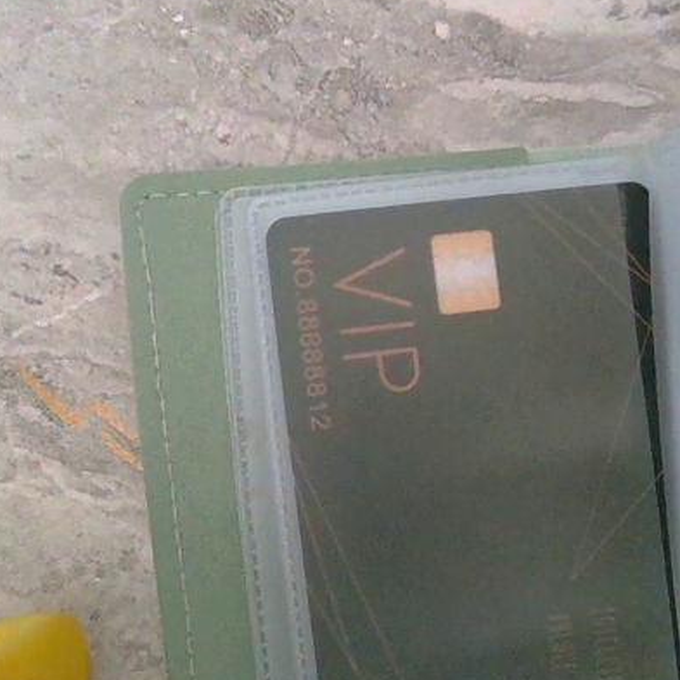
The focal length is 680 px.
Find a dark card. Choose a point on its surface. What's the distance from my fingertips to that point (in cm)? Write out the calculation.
Where the fingertips would meet: pixel (424, 652), depth ≈ 9.3 cm
Dark card: pixel (466, 340), depth ≈ 9.5 cm
Ahead = object depth - fingertip depth = 9.5 - 9.3 = 0.2 cm
Right of the fingertips ≈ 0.6 cm
Down from the fingertips ≈ -4.3 cm
Straight-line distance = √(ahead² + right² + down²) = √(0.2² + 0.6² + (-4.3)²) = 4.3 cm
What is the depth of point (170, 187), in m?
0.10
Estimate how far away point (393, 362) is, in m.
0.09
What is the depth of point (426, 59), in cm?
10.5
